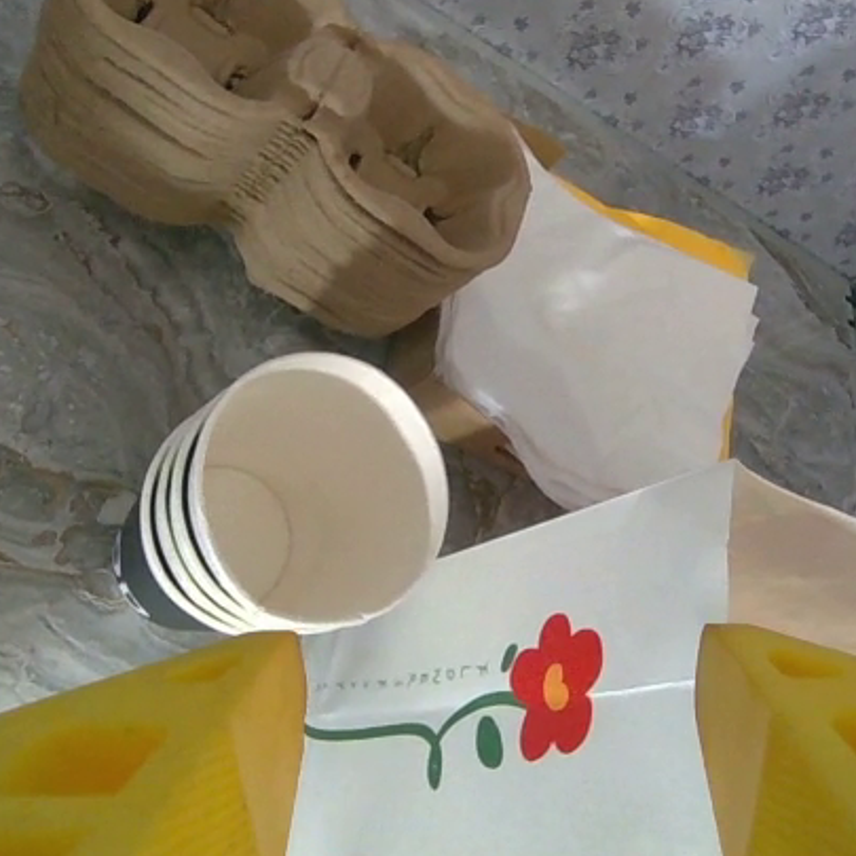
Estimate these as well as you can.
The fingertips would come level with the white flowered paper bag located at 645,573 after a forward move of 11 centimeters.
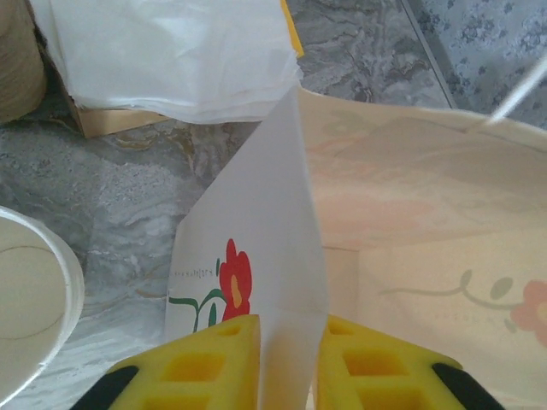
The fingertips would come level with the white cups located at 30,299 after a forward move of 11 centimeters.
